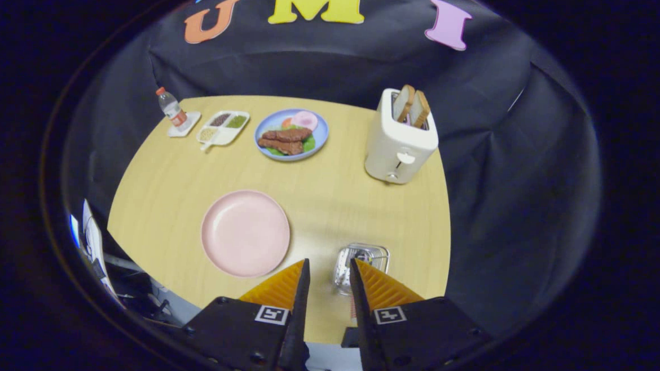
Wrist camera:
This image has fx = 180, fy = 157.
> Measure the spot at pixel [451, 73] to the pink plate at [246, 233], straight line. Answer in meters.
0.859 m
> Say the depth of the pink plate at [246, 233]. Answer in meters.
0.346 m
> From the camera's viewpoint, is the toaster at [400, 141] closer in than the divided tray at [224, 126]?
yes
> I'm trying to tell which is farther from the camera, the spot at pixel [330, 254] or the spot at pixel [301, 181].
the spot at pixel [301, 181]
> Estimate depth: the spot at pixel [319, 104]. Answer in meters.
0.582 m
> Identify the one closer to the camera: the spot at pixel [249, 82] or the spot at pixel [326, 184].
the spot at pixel [326, 184]
